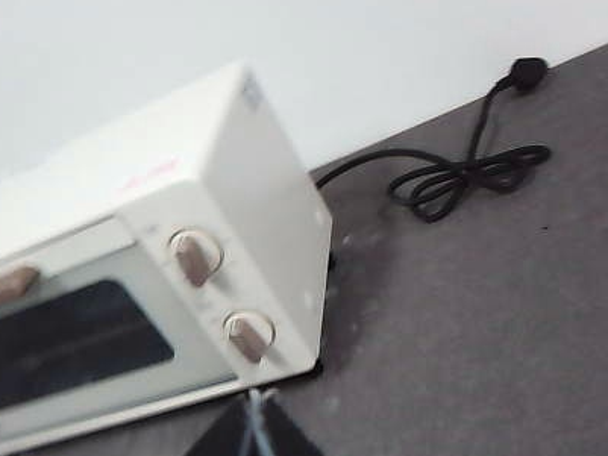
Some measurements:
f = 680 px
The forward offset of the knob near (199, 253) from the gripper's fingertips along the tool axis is 30.5 cm.
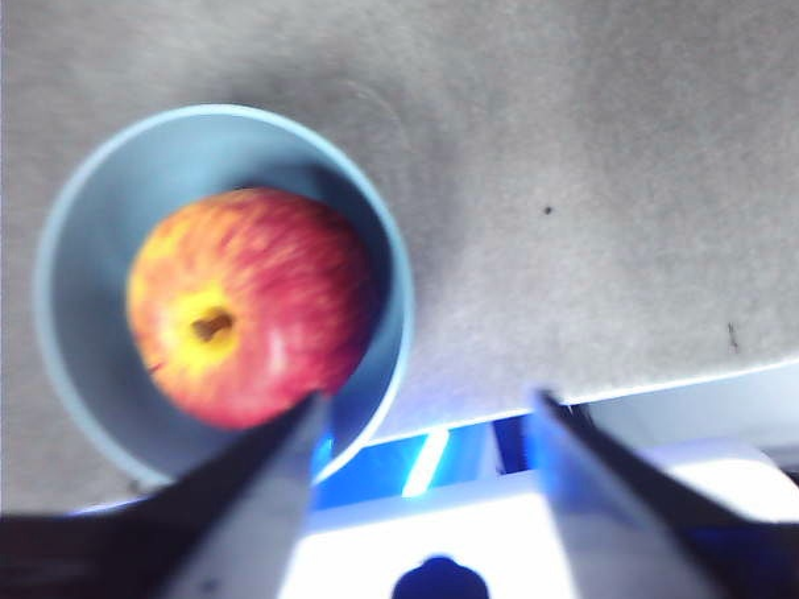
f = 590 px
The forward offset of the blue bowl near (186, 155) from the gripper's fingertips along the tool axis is 8.8 cm.
